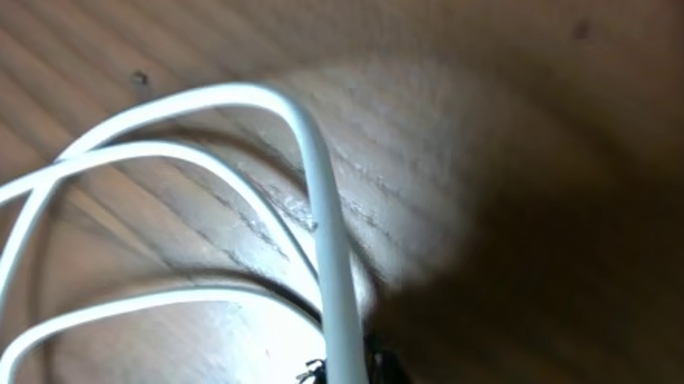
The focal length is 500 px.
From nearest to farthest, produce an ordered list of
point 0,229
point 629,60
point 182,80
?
point 629,60 < point 182,80 < point 0,229

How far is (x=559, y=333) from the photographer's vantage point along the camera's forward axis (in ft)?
0.300

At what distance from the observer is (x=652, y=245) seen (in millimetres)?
85

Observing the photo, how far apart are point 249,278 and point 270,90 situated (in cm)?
4.0

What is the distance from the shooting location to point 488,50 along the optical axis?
86 mm

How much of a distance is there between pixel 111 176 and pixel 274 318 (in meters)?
0.047

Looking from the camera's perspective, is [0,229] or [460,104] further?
[0,229]

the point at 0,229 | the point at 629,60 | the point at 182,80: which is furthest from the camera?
the point at 0,229

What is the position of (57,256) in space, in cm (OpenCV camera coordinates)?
(-6.8, 1.6, 11.9)

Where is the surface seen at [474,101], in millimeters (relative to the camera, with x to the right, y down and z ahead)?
(23, -16, 88)

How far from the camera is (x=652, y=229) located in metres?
0.084

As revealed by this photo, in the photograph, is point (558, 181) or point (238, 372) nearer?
point (558, 181)

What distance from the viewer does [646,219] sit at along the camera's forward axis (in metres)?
0.084

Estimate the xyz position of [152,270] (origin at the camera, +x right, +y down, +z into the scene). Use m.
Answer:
(-0.043, 0.018, 0.113)

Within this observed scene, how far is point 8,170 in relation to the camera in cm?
11.8

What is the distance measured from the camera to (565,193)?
0.087 metres

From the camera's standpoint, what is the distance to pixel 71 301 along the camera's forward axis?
120 millimetres

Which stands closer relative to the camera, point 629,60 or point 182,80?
point 629,60

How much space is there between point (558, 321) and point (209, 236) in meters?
0.072

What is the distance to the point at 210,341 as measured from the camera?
0.112 meters

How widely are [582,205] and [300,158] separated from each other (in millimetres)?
52

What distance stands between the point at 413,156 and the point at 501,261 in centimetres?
2.5

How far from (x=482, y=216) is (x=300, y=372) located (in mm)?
52
